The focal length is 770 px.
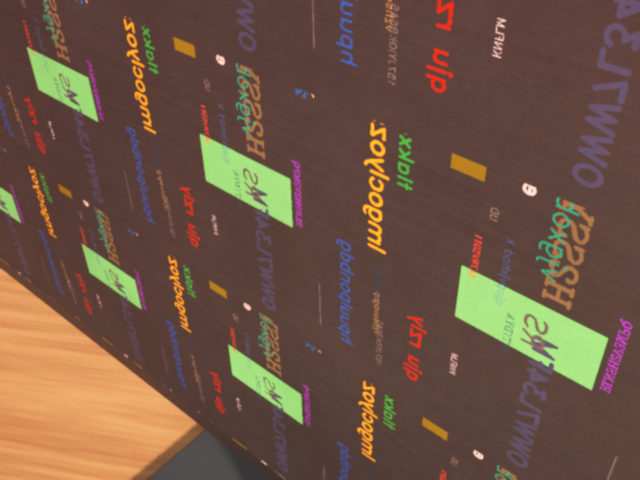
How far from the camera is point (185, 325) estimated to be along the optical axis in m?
0.305

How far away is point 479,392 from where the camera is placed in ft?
0.664

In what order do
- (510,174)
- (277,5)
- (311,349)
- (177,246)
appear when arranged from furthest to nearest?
(177,246) > (311,349) > (277,5) > (510,174)

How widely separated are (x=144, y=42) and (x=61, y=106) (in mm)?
72

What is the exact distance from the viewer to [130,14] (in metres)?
0.223

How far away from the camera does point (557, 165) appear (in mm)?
151

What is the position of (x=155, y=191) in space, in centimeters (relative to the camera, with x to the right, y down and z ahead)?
(-5.7, -1.7, 26.6)

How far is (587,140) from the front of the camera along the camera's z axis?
0.143 m

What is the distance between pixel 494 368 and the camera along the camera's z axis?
0.635 feet

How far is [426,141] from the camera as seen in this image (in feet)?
0.559

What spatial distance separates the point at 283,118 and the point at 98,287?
0.596ft

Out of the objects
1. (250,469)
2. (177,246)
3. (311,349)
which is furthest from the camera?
(250,469)

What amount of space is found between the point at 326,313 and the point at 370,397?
0.031 m

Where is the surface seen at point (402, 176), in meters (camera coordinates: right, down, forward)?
(0.019, -0.015, 0.181)

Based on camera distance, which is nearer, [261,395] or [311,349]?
[311,349]

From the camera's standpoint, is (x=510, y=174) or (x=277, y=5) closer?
(x=510, y=174)

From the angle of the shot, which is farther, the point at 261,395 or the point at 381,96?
the point at 261,395

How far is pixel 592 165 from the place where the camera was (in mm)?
145

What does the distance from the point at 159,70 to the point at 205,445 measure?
26.8cm

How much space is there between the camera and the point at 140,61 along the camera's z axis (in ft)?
0.759

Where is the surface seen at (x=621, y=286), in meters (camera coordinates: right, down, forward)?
(0.060, 0.009, 0.155)

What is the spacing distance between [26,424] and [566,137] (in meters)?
0.408

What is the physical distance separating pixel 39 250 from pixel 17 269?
48 millimetres
